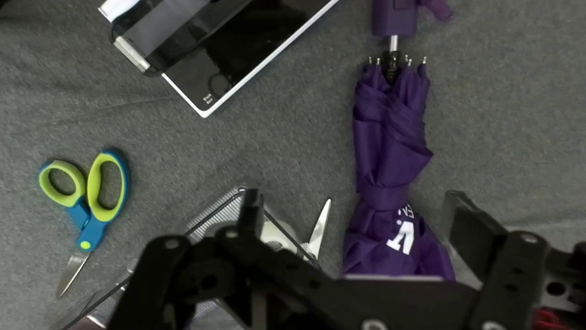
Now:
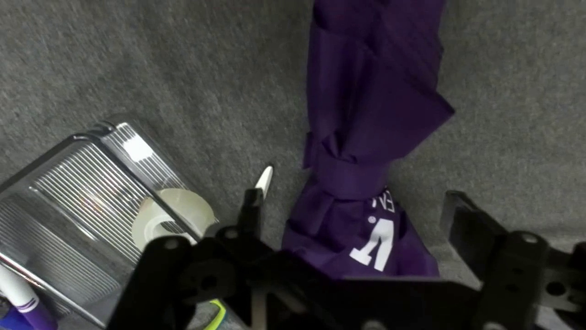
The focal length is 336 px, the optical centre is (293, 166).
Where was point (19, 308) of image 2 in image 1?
hidden
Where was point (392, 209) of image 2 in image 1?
[412, 216]
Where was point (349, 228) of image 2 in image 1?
[385, 227]
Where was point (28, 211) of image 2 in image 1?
hidden
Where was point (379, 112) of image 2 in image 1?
[397, 161]
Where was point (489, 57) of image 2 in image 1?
[455, 118]
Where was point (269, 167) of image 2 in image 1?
[329, 200]
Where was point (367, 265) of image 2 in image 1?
[398, 250]
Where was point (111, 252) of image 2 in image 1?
hidden
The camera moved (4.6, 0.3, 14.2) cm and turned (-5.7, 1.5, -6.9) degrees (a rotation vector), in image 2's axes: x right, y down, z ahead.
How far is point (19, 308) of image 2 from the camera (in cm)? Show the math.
Same point in image 1: hidden, so can't triangulate
Depth by eye ≈ 26.4 cm
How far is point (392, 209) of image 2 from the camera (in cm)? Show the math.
Same point in image 1: (412, 216)
Lens distortion: small
With the camera's turn undone = (412, 216) rotated by (5.7, -1.5, 6.9) degrees = (396, 195)
Disparity in y = 195 - 209 = -14 px
Pixels from centre = 195 - 166 = 29 px
Depth = (focal length × move down - pixels from centre × move ahead) / disparity = (336 × 0.3 - 29 × 14.2) / (-14) = (100.8 - 411.8) / (-14) = -311 / (-14) = 22.2 cm
